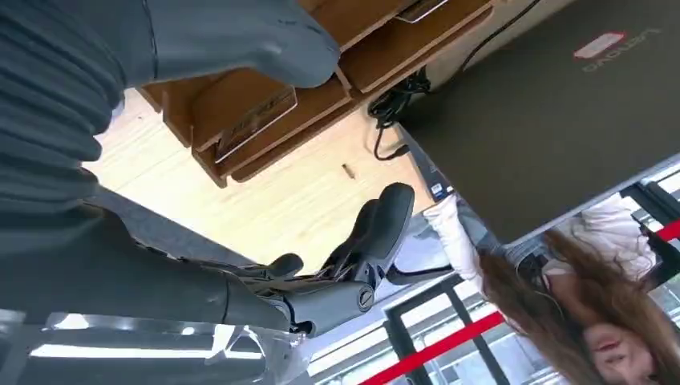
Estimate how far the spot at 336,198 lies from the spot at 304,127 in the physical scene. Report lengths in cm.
30.7

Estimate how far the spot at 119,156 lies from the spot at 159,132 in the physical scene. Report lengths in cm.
4.7

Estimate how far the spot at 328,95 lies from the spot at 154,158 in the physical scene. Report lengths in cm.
23.0

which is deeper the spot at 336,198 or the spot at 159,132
spot at 336,198

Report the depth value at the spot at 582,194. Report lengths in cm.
22.0

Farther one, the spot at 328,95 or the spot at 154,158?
spot at 154,158

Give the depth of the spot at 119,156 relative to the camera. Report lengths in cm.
33.9

